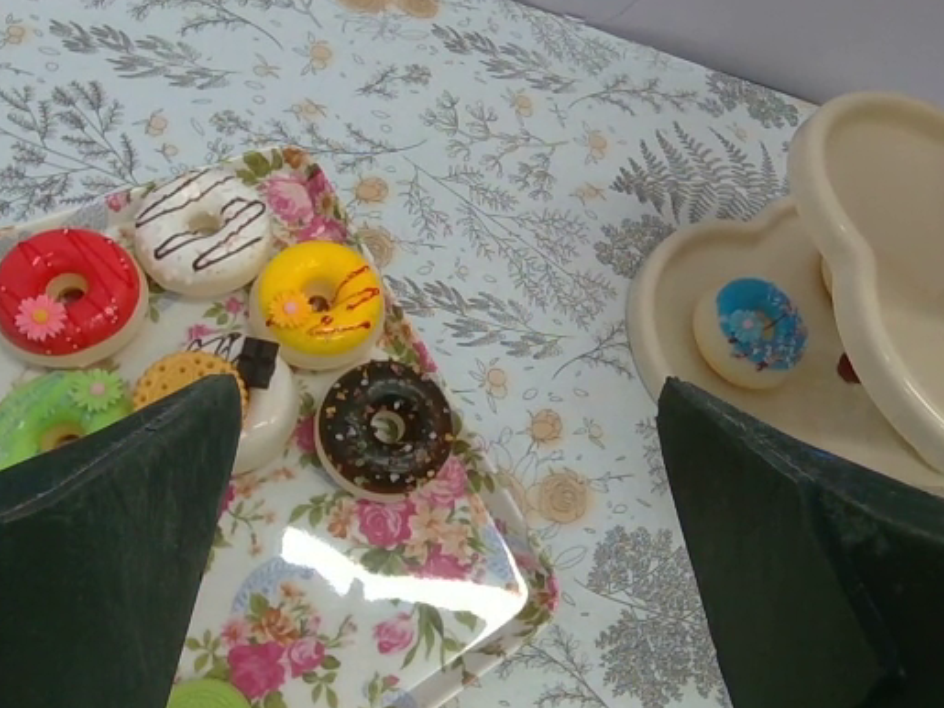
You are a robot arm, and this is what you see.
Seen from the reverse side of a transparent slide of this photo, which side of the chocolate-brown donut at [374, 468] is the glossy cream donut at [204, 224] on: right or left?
right

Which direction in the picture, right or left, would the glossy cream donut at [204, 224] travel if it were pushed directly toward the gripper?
right

